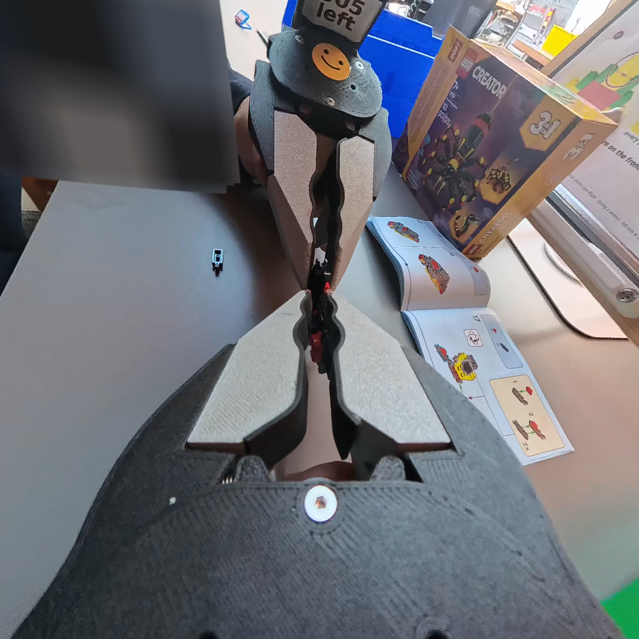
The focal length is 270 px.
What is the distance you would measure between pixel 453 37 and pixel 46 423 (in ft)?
1.543

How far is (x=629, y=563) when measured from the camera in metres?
0.174

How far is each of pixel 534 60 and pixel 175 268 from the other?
246.9cm

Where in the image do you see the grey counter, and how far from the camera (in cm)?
(104, 345), 16.7 cm

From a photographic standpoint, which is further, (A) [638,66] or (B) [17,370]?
(A) [638,66]

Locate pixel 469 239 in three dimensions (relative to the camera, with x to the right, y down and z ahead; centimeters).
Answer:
(16.0, -8.6, 28.5)

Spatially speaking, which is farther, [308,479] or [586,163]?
[586,163]

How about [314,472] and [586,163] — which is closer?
[314,472]

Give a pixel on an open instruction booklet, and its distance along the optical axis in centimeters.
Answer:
(484, 345), 24.1 centimeters

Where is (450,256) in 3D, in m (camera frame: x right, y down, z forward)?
(0.132, -0.064, 0.271)

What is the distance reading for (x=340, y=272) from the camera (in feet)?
0.512

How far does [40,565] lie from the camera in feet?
0.375

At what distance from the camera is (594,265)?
0.747ft

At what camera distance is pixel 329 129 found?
0.575ft

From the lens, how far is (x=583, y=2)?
2874 millimetres

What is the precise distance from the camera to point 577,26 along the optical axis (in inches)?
114.45

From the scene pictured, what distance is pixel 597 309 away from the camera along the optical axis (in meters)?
0.314

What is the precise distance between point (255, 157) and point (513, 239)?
1.121 feet

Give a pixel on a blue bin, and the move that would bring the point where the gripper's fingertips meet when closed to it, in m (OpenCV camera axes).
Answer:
(397, 52), offset (0.100, -0.327, 0.189)

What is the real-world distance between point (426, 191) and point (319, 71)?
0.717 feet
